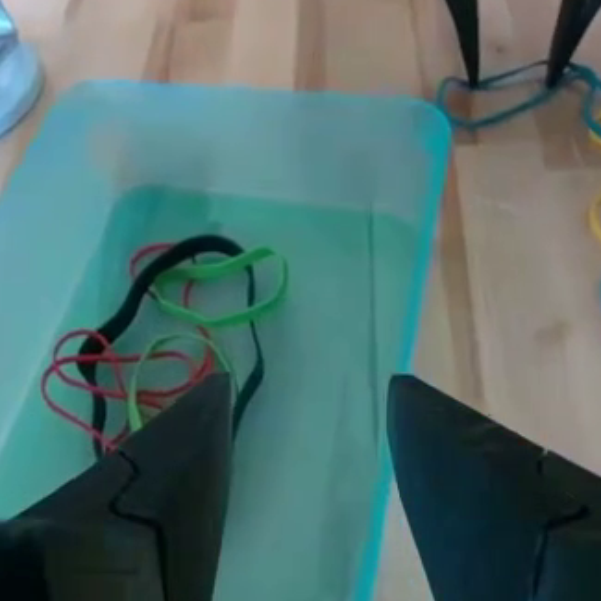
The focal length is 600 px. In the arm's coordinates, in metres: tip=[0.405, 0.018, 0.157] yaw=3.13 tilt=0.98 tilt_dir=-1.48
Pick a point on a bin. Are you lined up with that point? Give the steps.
Bin: at (400, 217)
Where the gripper would land, going straight down: (344, 569)
Offset right in the image: about 0.042 m
Offset up in the image: about 0.159 m
Image right, in the arm's axes = (cos(yaw), sin(yaw)) = (cos(3.13), sin(3.13)) = (-1.000, 0.012)
Image up, in the arm's axes = (-sin(yaw), cos(yaw)) = (-0.012, -1.000)
Move = offset right * image right + offset up * image up = 0.042 * (-1.000, 0.012) + 0.159 * (-0.012, -1.000) = (-0.044, -0.158) m
Target = tip + move = (0.405, 0.018) + (-0.044, -0.158) = (0.361, -0.140) m
Length of the move = sqrt((-0.044)^2 + (-0.158)^2) = 0.164 m
Lined up (within 0.02 m)? 0.164 >= 0.02, so no
